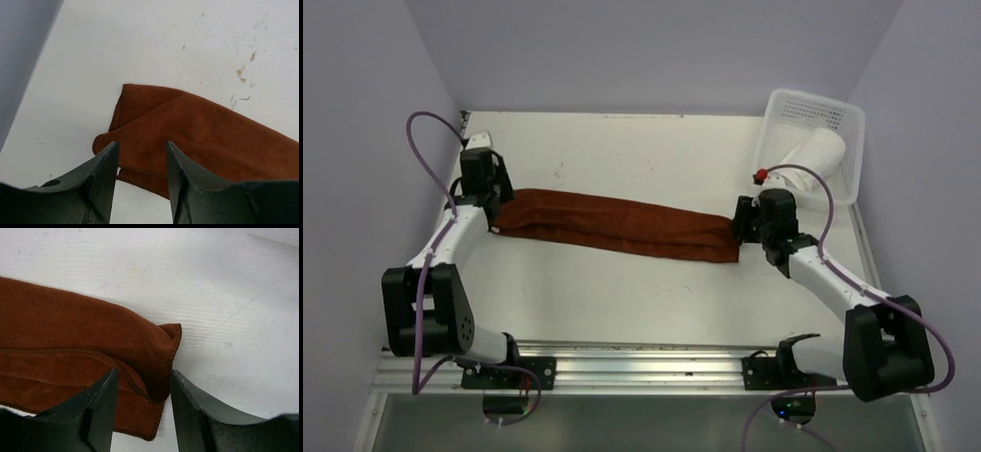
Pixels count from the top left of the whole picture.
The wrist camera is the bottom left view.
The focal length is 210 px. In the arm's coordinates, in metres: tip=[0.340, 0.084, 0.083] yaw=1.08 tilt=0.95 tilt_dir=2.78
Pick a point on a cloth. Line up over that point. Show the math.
Cloth: pixel (51, 336)
Spot straight below the gripper: (154, 371)
Gap right in the picture ≈ -0.120 m
Gap up in the picture ≈ 0.038 m
Picture right, in the arm's axes = (cos(yaw), sin(yaw)) = (cos(1.08), sin(1.08)) = (0.471, 0.882)
Picture up, in the arm's axes = (-sin(yaw), cos(yaw)) = (-0.882, 0.471)
Move = gap right · picture right + gap up · picture up = -0.120 · (0.471, 0.882) + 0.038 · (-0.882, 0.471) = (-0.090, -0.088) m
Goal = tip + move = (0.340, 0.084) + (-0.090, -0.088) = (0.250, -0.004) m
Length of the move = √((-0.090)² + (-0.088)²) = 0.126 m
Lined up to begin with (within 0.02 m)? 0.126 ≥ 0.02, so no
